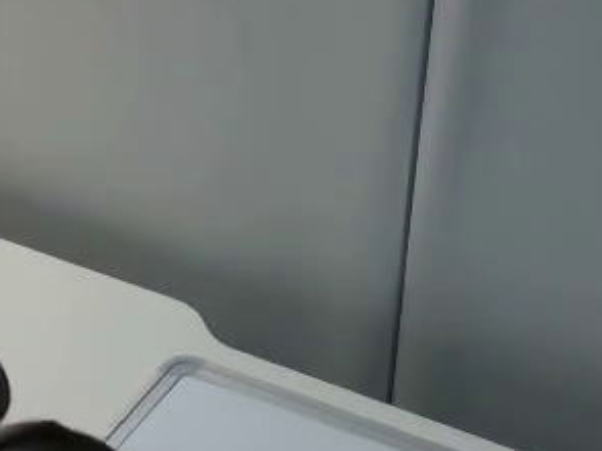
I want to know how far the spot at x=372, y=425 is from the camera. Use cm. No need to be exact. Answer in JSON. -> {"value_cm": 81}
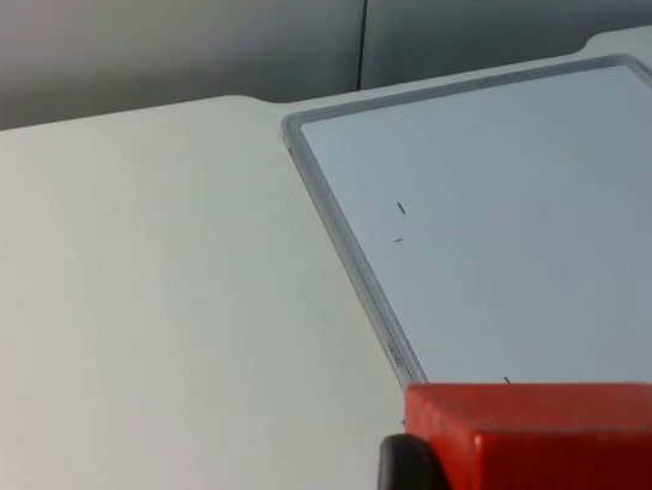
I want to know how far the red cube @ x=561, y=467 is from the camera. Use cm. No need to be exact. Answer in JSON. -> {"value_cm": 10}
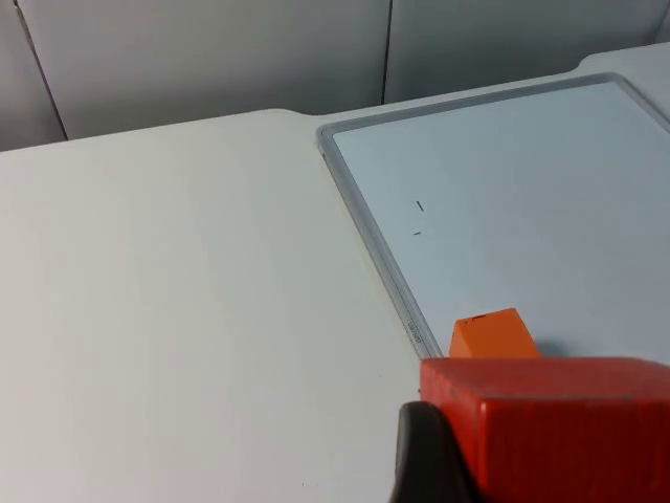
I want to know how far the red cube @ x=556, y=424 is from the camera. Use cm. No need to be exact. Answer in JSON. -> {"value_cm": 10}
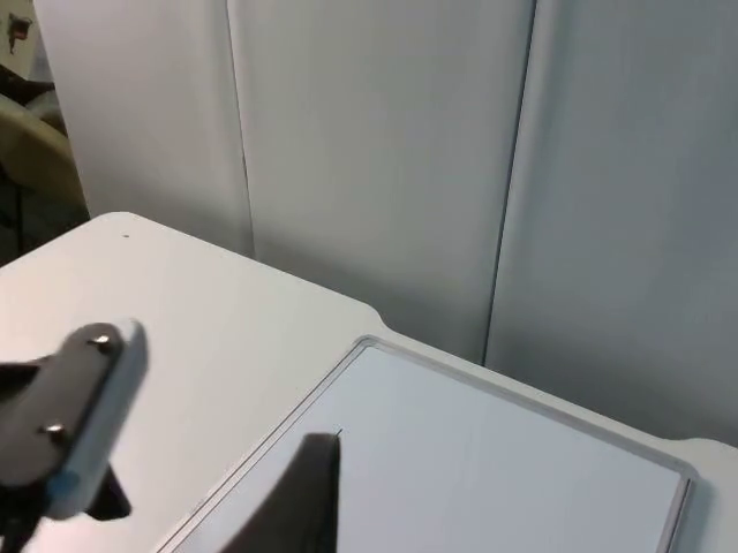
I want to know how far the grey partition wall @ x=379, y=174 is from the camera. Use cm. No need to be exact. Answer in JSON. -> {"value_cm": 87}
